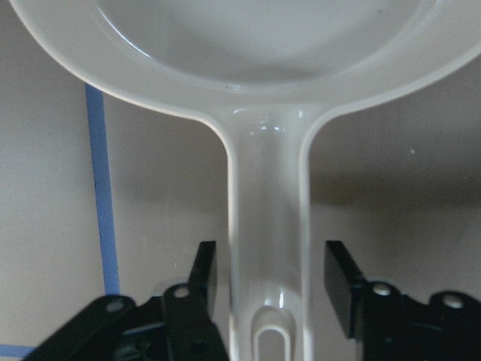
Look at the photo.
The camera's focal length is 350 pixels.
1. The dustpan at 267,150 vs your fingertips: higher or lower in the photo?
higher
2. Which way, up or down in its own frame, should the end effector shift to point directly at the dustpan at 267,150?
up
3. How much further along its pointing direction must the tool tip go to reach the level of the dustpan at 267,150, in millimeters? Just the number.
12
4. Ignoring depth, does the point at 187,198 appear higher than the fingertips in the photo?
yes
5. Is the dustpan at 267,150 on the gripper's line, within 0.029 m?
no
